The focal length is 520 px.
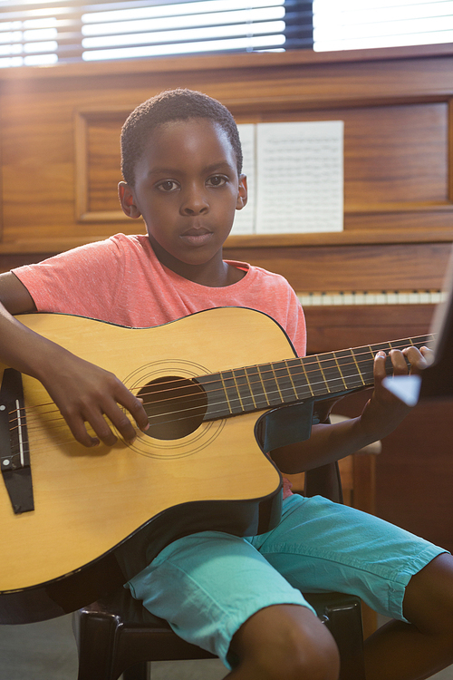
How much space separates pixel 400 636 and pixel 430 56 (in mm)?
1942

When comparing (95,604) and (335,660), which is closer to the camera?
(335,660)

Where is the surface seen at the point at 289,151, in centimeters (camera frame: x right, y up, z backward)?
(25, 74, -206)

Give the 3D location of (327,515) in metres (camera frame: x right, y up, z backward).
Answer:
(0.18, -0.31, -0.94)

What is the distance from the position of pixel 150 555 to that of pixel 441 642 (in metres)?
0.46

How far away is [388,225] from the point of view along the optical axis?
199 centimetres

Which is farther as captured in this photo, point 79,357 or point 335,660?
point 79,357

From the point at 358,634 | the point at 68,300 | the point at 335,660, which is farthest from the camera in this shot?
the point at 68,300

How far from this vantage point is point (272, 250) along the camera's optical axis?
1999 mm

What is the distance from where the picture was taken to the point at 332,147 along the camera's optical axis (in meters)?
2.03

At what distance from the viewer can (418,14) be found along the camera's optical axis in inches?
87.0

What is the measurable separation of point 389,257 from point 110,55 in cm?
155

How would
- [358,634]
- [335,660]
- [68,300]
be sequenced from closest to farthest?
1. [335,660]
2. [358,634]
3. [68,300]

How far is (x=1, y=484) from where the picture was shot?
2.52 ft

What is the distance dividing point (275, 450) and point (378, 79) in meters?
1.58

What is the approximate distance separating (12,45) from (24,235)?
0.96 m

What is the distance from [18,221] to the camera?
2162 millimetres

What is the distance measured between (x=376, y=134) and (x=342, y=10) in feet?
2.32

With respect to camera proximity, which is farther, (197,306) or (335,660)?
(197,306)

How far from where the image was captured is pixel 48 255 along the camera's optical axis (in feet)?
6.83

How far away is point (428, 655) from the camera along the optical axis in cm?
81

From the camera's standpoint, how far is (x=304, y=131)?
2.04 meters

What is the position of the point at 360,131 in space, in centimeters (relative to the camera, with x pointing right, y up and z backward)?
(52, 81, -202)
